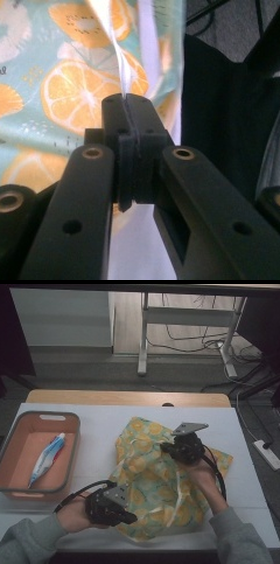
How do the point at [213, 186] and the point at [232, 43] compare, which is closer to the camera?
The point at [213, 186].
distance from camera to the point at [202, 171]?
About 77 mm.
Depth to the point at [252, 163], please.
About 289 mm.
Give me the range from the camera to the point at [178, 166].
About 79 mm.
Estimate depth: the point at [82, 167].
About 76 mm.
Tell me the distance between the camera and the point at [88, 152].
About 85 mm.
